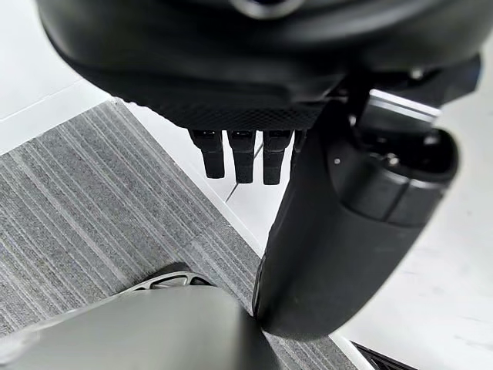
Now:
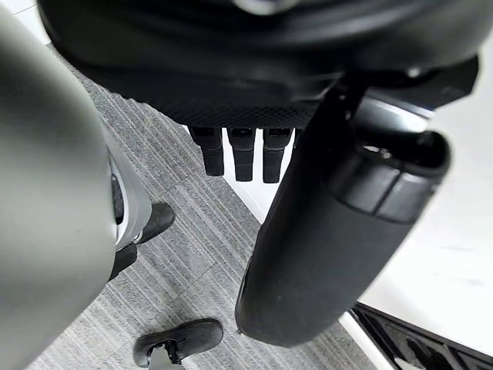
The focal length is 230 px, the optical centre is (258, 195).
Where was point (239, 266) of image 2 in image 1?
hidden
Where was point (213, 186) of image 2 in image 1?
[226, 239]
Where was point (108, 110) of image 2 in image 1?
[128, 175]
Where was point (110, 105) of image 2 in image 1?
[130, 171]
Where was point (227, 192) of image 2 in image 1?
[239, 244]
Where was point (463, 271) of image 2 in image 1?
[474, 337]
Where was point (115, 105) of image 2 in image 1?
[135, 170]
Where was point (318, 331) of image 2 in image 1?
on the gripper
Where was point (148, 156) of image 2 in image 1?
[165, 215]
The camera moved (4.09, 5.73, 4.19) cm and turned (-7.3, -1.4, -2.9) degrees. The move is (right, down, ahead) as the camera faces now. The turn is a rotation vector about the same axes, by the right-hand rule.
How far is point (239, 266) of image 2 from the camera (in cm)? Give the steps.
Match in image 1: hidden, so can't triangulate
Depth ≈ 58.2 cm
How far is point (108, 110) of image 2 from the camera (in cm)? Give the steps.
Match in image 1: (128, 175)
Lens distortion: small
With the camera's turn undone = (128, 175) rotated by (7.3, 1.4, 2.9) degrees = (135, 139)
Parallax in y = 139 - 110 = 29 px
Pixels from centre = 139 - 195 = -56 px
Depth = (focal length * move down - pixels from centre * move ahead) / parallax = (230 * 5.73 - (-56) * 4.19) / 29 = (1317.9 - (-234.64)) / 29 = 1552.54 / 29 = 53.5 cm
